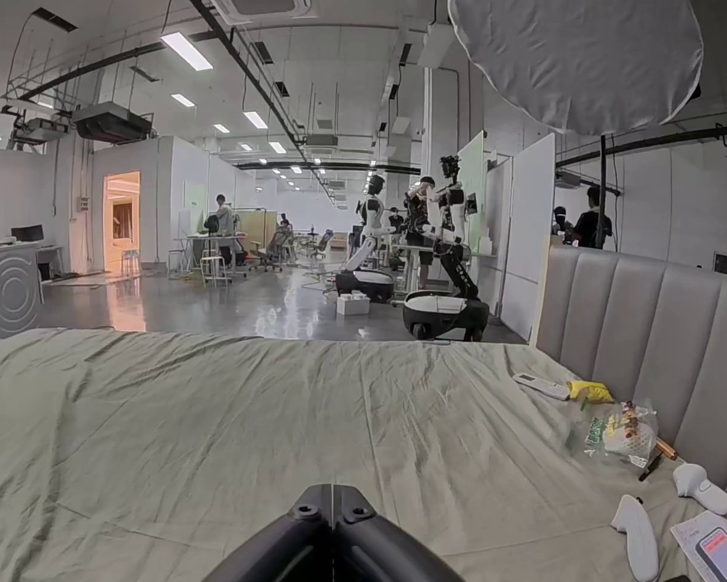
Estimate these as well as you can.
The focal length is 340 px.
(1) Where along the depth axis is the spot at (178,322), counting from the camera (m)? Roughly is fine.
Solution: 3.2
(2) Find the distance between the spot at (47,204) and the camera. Report lengths in m. Roughly is fine.
Solution: 5.1
(3) which one is more distant the spot at (200,402) or the spot at (148,128)
Solution: spot at (148,128)
(4) Can you tell how far the spot at (399,423) is from the camera (m)? Roughly is fine.
Solution: 0.6
